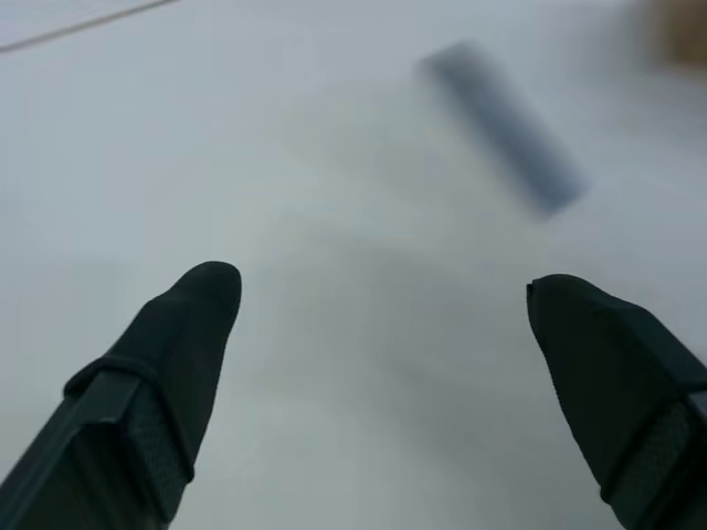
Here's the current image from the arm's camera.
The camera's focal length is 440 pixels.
is the spot at pixel [598, 447] further away than 4.2cm from cam
True or false? Answer: True.
distance camera the spot at pixel [612, 375]
Use a full sentence. Answer: Judging by eye, the spot at pixel [612, 375] is 7.1cm from the camera.
I want to know how far the spot at pixel [224, 320] is from the spot at pixel [598, 447]. Use a full sentence. Answer: The spot at pixel [224, 320] and the spot at pixel [598, 447] sit about 7.3cm from each other.
How much distance separates the camera from the spot at pixel [646, 391]? Use a full sentence. Answer: The photo places the spot at pixel [646, 391] at a depth of 6.4cm.
What's the camera's distance to the spot at pixel [493, 127]? Use a full sentence. Answer: The camera's distance to the spot at pixel [493, 127] comes out to 21.7cm.
